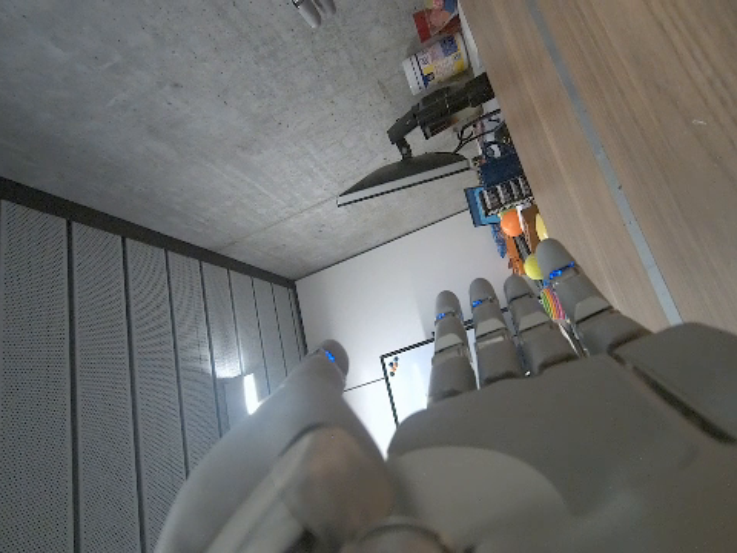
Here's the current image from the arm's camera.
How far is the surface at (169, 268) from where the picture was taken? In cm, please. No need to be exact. Around 180 centimetres
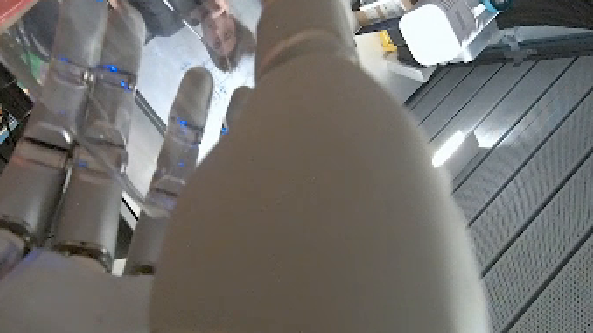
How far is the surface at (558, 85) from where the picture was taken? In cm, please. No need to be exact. Around 233 centimetres
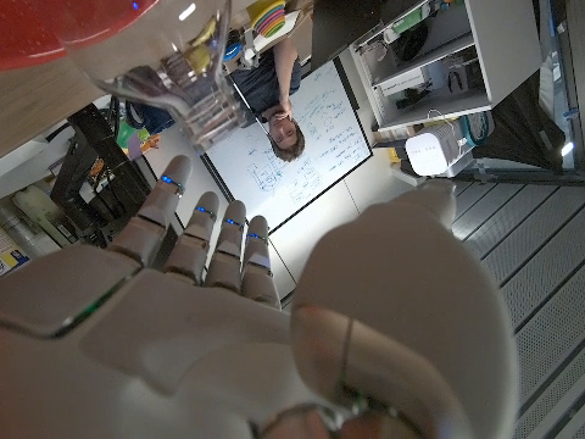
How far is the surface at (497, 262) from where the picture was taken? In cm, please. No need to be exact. Around 176 centimetres
